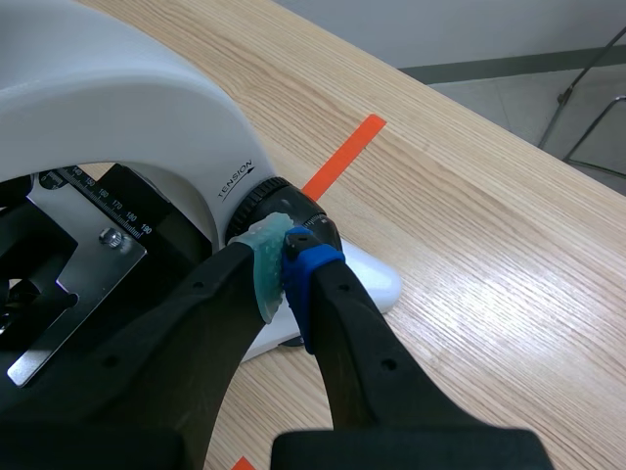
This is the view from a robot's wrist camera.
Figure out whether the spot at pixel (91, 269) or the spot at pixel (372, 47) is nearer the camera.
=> spot at pixel (91, 269)
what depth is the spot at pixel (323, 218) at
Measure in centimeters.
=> 22.4
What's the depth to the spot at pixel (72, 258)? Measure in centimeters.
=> 16.8
